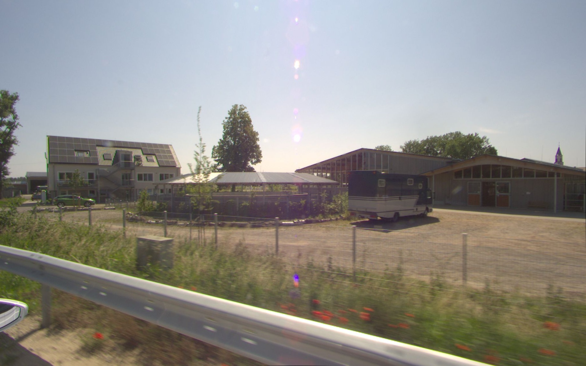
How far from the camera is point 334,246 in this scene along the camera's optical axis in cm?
1400

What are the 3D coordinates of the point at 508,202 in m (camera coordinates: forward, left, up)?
(31.47, -22.53, -1.37)

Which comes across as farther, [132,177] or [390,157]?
[132,177]

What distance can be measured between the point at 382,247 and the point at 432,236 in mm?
4576

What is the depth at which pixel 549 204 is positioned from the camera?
28.8m

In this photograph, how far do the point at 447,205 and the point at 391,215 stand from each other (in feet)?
60.3

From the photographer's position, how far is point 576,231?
18.4 m

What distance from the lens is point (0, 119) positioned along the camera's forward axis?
4785cm

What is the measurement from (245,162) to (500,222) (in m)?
36.2

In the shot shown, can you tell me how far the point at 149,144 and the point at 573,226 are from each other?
201 feet

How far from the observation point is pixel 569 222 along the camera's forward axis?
22.0 meters

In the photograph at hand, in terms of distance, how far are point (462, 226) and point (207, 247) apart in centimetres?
1824

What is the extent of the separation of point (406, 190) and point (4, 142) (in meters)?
63.0

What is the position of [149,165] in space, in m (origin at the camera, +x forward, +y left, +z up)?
(53.92, 25.92, 3.97)

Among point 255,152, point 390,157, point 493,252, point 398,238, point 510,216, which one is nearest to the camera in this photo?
point 493,252

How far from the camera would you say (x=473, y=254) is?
12.4 metres

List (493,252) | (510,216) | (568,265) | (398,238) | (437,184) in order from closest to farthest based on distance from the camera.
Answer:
1. (568,265)
2. (493,252)
3. (398,238)
4. (510,216)
5. (437,184)

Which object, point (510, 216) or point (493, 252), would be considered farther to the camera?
point (510, 216)

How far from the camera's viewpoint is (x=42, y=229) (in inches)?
406

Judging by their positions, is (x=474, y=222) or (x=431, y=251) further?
(x=474, y=222)

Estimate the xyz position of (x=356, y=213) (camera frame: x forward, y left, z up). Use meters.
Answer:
(21.99, -4.63, -1.75)

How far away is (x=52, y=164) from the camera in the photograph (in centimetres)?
4538

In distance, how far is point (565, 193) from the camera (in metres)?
28.3
